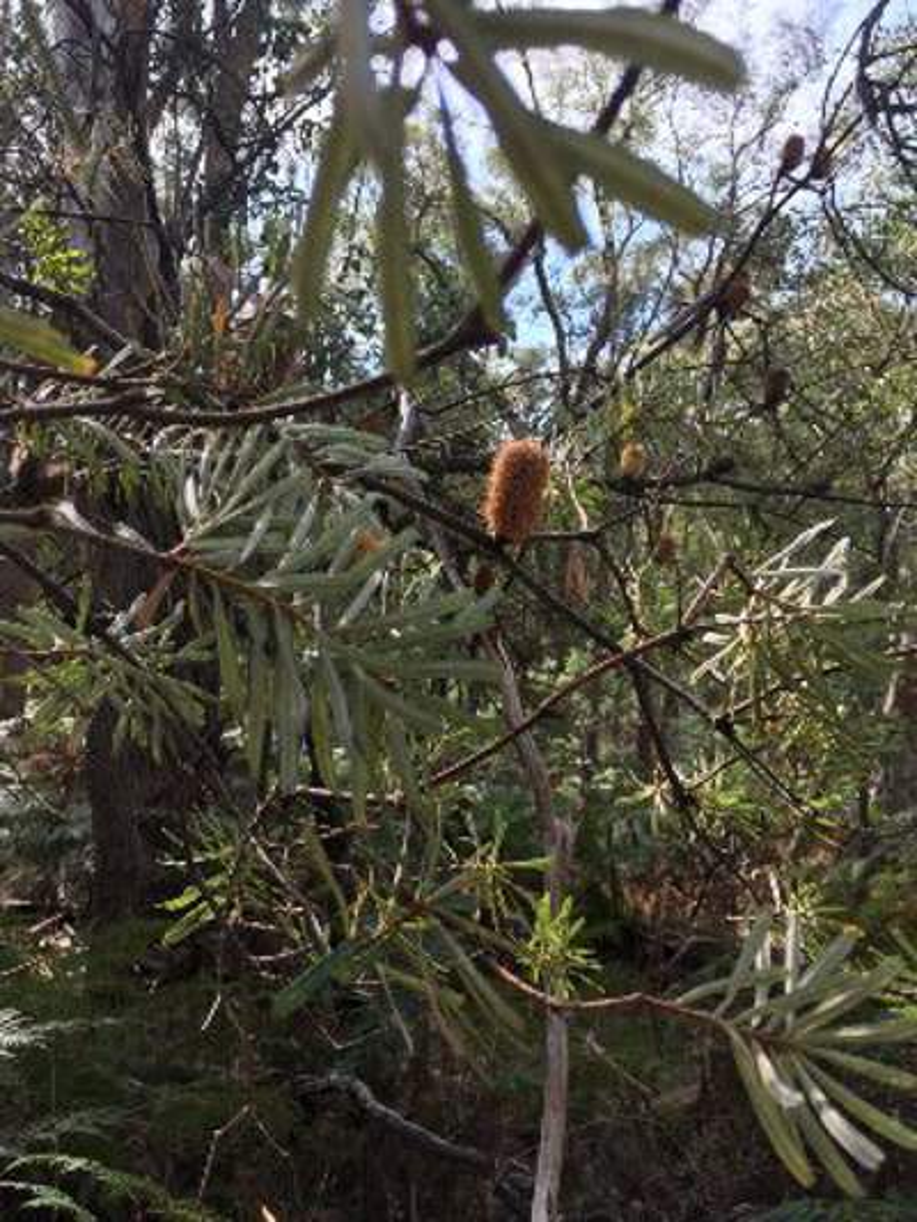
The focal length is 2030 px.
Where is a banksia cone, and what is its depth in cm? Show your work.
Location: (516, 491)
Edges: (505, 542), (526, 441)
Span in pixels = √((526 - 505)² + (542 - 441)²) = 103 px
True span ≈ 7.2 cm
Distance from the camera = focal length × true span / span in pixels = 2030 × 7.2 / 103 = 141.9 cm
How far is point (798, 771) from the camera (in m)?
1.715
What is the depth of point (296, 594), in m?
1.080
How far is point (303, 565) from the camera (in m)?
1.086
